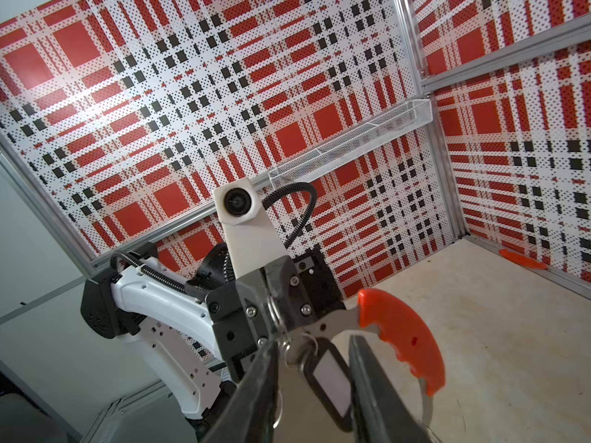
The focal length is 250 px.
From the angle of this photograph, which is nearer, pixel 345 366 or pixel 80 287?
pixel 345 366

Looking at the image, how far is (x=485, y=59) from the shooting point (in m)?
0.462

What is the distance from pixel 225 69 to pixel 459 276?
0.793 meters

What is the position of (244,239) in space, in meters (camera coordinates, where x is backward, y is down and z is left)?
(-0.206, 0.013, 0.040)

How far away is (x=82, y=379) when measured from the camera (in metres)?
0.851

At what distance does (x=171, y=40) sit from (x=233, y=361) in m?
0.700

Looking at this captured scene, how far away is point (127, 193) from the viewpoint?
0.694 m

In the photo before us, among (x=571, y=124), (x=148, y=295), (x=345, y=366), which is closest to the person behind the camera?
(x=345, y=366)

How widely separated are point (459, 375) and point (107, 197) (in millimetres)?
897

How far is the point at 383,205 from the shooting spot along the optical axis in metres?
0.777

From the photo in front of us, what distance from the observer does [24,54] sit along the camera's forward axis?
0.594 metres

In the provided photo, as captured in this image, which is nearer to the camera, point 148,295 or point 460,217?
point 148,295

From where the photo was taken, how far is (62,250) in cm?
72.8

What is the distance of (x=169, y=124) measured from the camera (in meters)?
0.658

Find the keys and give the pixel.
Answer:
(331, 385)

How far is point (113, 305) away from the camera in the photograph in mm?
361

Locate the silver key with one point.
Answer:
(296, 351)

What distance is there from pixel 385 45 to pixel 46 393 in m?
1.425

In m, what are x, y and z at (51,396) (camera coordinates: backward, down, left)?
(-0.862, 0.521, 0.774)
